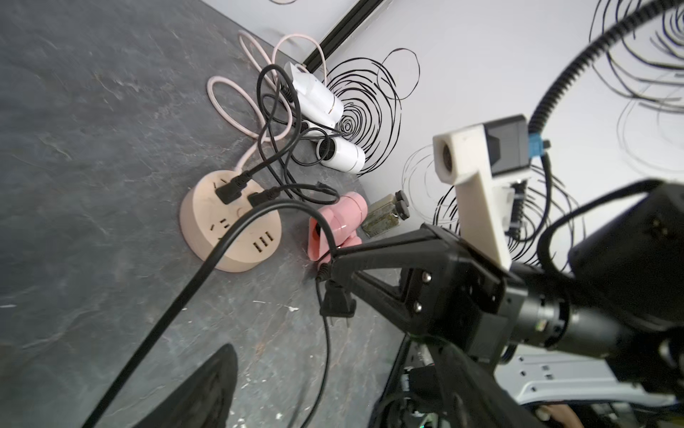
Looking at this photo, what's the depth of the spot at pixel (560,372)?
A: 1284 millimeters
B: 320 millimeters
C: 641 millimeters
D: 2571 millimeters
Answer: B
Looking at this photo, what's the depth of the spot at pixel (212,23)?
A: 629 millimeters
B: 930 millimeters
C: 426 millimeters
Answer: C
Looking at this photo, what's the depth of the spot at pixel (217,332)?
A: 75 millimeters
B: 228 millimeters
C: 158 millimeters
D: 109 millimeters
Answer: B
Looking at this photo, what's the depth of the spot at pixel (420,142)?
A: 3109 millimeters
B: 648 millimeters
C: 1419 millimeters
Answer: B
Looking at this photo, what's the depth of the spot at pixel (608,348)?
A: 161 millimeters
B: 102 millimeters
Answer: A
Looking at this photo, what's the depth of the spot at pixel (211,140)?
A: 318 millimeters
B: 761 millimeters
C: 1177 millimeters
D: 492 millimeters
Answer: A
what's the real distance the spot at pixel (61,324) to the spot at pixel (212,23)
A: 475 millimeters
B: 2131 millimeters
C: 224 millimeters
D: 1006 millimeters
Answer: A
